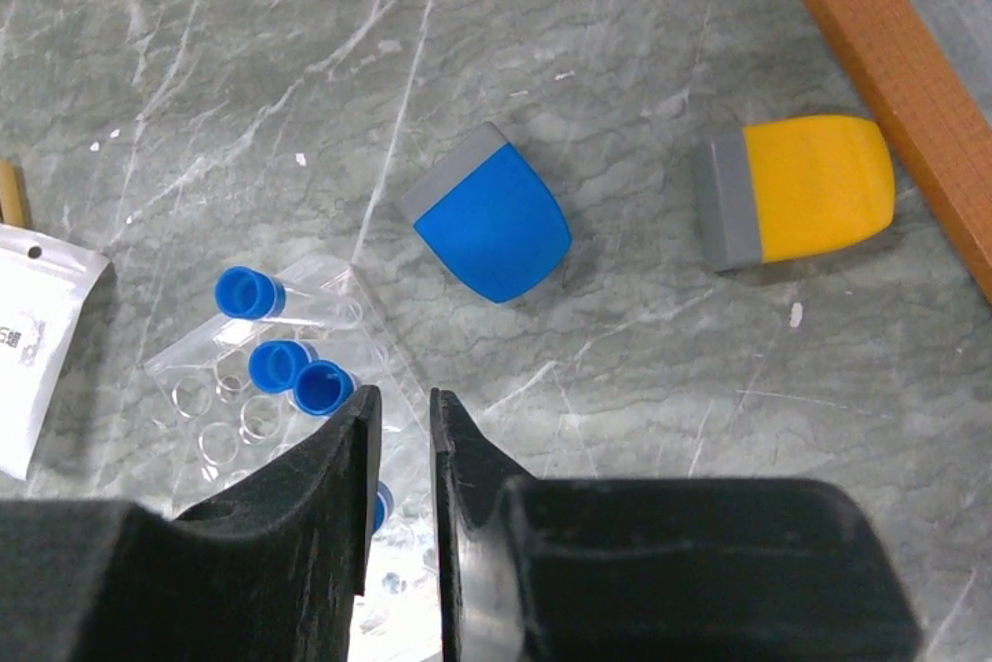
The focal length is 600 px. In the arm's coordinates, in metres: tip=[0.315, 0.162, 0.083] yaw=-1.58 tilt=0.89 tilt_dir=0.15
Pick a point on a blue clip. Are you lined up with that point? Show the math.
Blue clip: pixel (495, 226)
Going straight down, the gripper lands at: (453, 379)
Offset right in the image ≈ 0.018 m
Offset up in the image ≈ 0.052 m
Image right, in the arm's axes = (cos(yaw), sin(yaw)) = (cos(-1.58), sin(-1.58)) = (-0.009, -1.000)
Image up, in the arm's axes = (-sin(yaw), cos(yaw)) = (1.000, -0.009)
Move = offset right * image right + offset up * image up = 0.018 * (-0.009, -1.000) + 0.052 * (1.000, -0.009) = (0.052, -0.018) m
Goal = tip + move = (0.315, 0.162) + (0.052, -0.018) = (0.367, 0.144) m
Distance to move = sqrt(0.052^2 + (-0.018)^2) = 0.055 m
Lined up (within 0.02 m)? 0.055 >= 0.02, so no
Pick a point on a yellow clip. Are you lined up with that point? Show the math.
Yellow clip: pixel (805, 186)
Going straight down, the gripper lands at: (453, 379)
Offset right in the image ≈ 0.112 m
Offset up in the image ≈ 0.062 m
Image right, in the arm's axes = (cos(yaw), sin(yaw)) = (cos(-1.58), sin(-1.58)) = (-0.009, -1.000)
Image up, in the arm's axes = (-sin(yaw), cos(yaw)) = (1.000, -0.009)
Move = offset right * image right + offset up * image up = 0.112 * (-0.009, -1.000) + 0.062 * (1.000, -0.009) = (0.061, -0.113) m
Goal = tip + move = (0.315, 0.162) + (0.061, -0.113) = (0.376, 0.049) m
Distance to move = sqrt(0.061^2 + (-0.113)^2) = 0.128 m
Lined up (within 0.02 m)? 0.128 >= 0.02, so no
